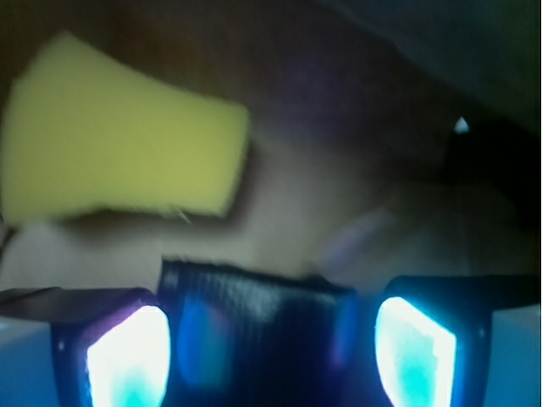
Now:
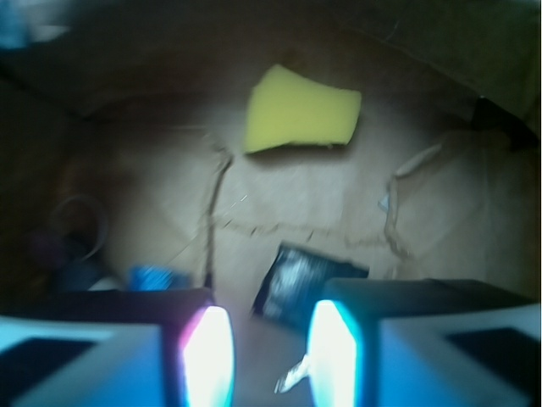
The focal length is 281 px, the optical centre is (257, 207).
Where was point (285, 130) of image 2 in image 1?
[84, 178]
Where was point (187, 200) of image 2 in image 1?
out of view
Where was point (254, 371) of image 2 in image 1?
out of view
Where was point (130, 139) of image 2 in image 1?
out of view
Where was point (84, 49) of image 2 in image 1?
out of view
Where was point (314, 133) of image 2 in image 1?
[150, 187]
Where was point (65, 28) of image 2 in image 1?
out of view
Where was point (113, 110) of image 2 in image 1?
out of view
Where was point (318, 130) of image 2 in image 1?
[158, 180]
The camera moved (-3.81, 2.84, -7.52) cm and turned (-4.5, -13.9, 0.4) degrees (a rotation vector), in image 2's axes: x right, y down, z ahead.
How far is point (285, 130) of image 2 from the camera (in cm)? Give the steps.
In image 1: (84, 178)
Lens distortion: small
Corrected for the turn = (84, 178) rotated by (4.5, 13.9, -0.4) degrees = (166, 161)
Disparity in x = 166 - 285 = -119 px
Pixels from centre = 166 - 257 = -91 px
Depth = (focal length × move right - pixels from centre × move ahead) / disparity = (281 × (-3.81) - (-91) × (-7.52)) / (-119) = (-1070.61 - 684.32) / (-119) = -1754.93 / (-119) = 14.7 cm
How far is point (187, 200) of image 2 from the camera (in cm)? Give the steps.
In image 1: out of view, so can't triangulate
Depth ≈ 17.7 cm
